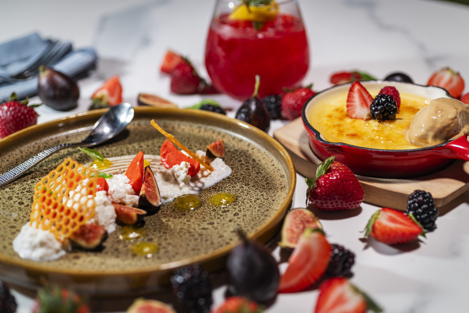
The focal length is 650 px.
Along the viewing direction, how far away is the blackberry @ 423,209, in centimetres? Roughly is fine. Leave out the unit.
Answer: 47
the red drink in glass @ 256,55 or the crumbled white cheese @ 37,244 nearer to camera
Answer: crumbled white cheese
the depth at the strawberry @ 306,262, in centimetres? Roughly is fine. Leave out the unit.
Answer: 42
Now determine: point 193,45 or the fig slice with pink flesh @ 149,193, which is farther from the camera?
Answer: point 193,45
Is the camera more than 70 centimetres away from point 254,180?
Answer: No.
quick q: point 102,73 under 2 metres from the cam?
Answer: Yes.
